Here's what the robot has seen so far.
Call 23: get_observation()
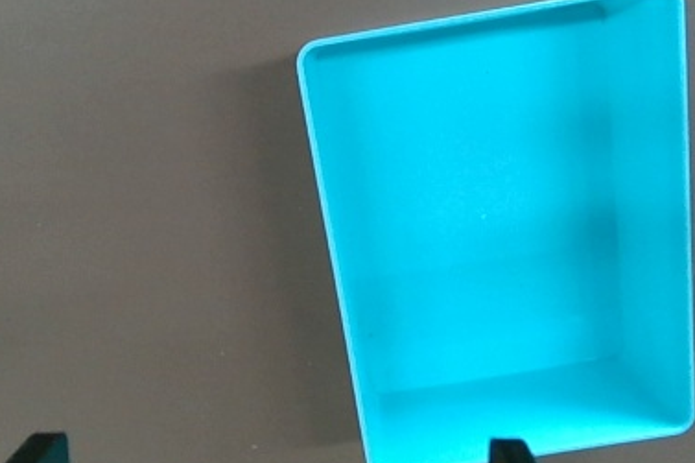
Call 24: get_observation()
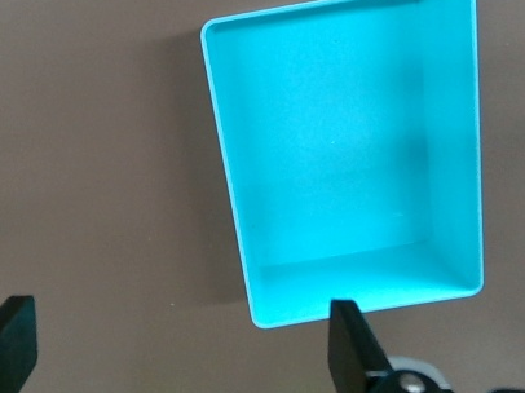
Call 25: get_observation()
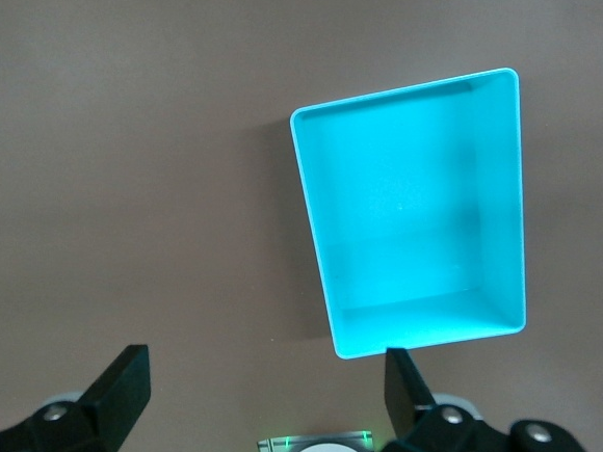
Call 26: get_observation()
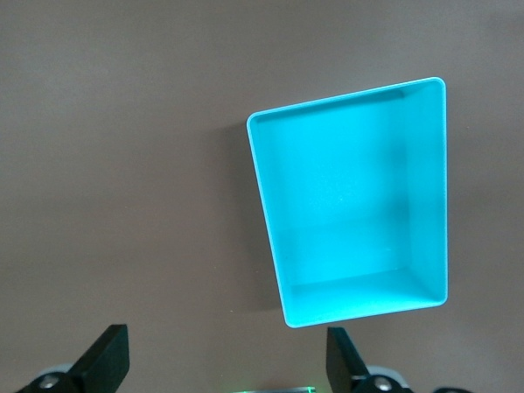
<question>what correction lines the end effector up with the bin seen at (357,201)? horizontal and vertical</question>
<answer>0.183 meters to the right, 0.030 meters up</answer>
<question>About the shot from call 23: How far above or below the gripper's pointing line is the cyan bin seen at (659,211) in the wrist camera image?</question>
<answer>0.010 meters up</answer>
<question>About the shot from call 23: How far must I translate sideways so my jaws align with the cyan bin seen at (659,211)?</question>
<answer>0.240 meters to the right</answer>
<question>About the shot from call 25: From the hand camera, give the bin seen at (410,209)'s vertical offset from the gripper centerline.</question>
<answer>0.015 meters up</answer>
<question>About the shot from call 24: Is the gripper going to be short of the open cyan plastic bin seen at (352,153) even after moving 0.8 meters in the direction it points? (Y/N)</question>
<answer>N</answer>
